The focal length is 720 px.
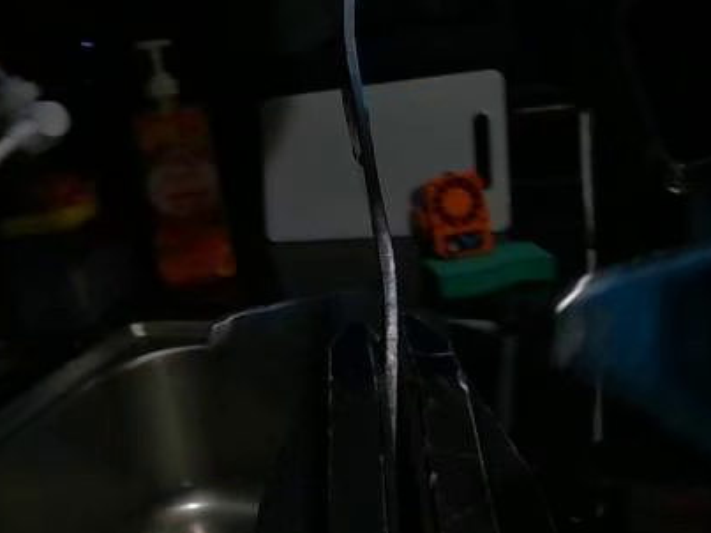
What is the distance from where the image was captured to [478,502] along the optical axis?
2.86 inches

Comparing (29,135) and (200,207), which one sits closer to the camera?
(29,135)

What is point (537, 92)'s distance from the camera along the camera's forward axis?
0.763 meters

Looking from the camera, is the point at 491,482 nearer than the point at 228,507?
Yes

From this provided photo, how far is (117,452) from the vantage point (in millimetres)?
640

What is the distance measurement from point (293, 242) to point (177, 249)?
169 millimetres

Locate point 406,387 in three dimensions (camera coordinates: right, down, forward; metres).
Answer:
(0.007, 0.015, 0.091)

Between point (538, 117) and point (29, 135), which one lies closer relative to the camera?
point (29, 135)

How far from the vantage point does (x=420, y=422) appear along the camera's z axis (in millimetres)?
83

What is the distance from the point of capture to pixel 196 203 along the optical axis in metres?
0.758

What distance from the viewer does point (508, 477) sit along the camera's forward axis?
0.076m

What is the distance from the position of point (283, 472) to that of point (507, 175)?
0.733m

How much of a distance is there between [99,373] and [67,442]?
75 millimetres

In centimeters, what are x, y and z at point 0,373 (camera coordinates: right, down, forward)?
(-30.2, 9.1, 59.5)

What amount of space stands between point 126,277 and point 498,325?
1.352ft

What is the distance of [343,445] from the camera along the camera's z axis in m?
0.078

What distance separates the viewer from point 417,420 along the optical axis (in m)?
0.084

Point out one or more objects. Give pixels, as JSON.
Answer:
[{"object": "fork", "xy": [353, 11]}]
